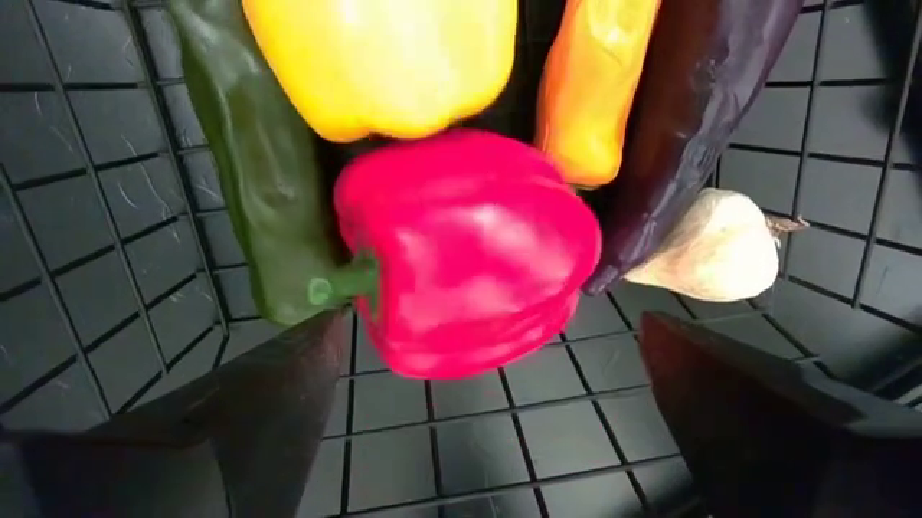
- For the TCP to reach the green cucumber, what translation is needed in the TCP frame (mm)? No need to be exact.
= 74 left, then 27 up, then 60 forward
- Is 140 millimeters more than the distance from the fingertips to the orange carrot?
= Yes
- Is the red pepper at (461, 253) or the purple eggplant nearer my end effector?
= red pepper
- What's nearer the fingertips, the yellow pepper at (382, 58) or the white garlic?
= yellow pepper
